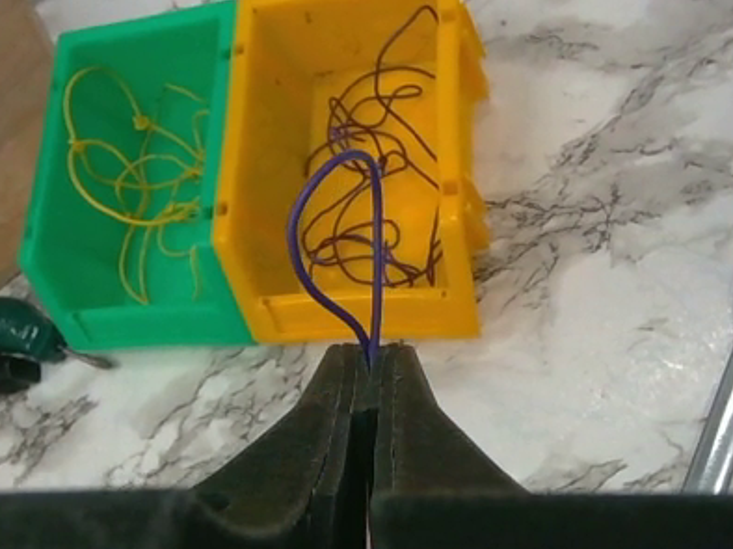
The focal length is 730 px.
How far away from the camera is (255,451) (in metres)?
0.092

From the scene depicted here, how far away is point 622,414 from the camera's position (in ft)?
1.114

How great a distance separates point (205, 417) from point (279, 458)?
1.141 ft

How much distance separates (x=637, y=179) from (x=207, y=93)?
0.261m

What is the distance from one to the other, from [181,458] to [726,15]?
1.258 ft

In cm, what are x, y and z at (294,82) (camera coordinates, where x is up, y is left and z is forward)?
(11.0, 4.1, 42.0)

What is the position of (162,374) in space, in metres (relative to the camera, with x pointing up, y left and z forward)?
(-0.060, 0.120, 0.440)

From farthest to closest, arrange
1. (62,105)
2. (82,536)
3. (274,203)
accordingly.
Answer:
(62,105) → (274,203) → (82,536)

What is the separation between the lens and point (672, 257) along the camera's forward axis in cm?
35.0

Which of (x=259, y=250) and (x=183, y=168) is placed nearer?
(x=259, y=250)

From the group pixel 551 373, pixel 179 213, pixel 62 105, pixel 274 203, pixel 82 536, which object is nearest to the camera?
pixel 82 536

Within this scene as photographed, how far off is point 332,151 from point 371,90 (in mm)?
43

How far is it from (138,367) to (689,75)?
0.354 metres

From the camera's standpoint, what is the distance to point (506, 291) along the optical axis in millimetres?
376

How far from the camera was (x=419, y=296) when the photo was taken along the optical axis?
34.3cm

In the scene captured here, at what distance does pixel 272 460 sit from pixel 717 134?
34.1 centimetres

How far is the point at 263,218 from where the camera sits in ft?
1.214

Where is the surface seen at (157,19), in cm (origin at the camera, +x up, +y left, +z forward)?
(14.2, 11.6, 40.9)

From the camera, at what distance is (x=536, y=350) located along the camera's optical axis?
363mm

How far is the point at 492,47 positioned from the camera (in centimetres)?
41.8

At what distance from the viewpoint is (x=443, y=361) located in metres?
0.379

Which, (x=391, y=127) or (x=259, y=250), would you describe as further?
(x=391, y=127)

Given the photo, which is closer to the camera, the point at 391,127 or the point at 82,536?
the point at 82,536
